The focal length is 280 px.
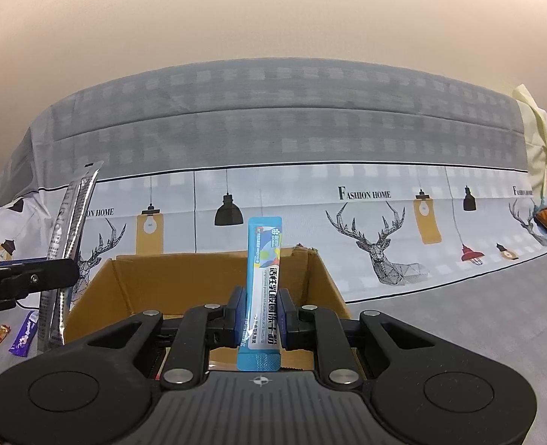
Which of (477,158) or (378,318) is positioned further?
(477,158)

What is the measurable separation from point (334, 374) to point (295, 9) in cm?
85.9

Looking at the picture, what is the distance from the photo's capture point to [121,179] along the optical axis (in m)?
0.559

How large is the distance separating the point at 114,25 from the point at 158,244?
0.688m

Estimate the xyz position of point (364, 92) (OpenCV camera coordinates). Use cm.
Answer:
(21.5, -30.6, 58.8)

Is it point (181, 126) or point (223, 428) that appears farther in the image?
point (181, 126)

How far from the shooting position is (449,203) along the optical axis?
61.5cm

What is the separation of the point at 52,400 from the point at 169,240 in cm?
53.2

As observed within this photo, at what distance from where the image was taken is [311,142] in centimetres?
59.2

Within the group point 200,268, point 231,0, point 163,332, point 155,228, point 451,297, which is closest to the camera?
point 163,332

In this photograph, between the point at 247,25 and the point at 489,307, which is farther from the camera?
the point at 247,25

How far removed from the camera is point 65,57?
1.960ft

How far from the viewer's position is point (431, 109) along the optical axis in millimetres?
606

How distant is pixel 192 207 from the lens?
561mm

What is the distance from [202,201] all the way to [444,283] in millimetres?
524

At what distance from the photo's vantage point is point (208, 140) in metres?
0.573

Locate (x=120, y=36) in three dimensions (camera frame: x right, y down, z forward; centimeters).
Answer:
(-44.6, -55.6, 60.6)

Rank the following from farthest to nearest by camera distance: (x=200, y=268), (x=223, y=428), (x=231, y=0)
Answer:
(x=231, y=0)
(x=200, y=268)
(x=223, y=428)

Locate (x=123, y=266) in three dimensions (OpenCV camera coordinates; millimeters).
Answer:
(-207, 60, 345)

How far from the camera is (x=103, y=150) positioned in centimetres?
55.2

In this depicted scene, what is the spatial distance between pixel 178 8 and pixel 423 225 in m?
0.877

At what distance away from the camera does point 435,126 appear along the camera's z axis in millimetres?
613

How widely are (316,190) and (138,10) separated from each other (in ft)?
2.437
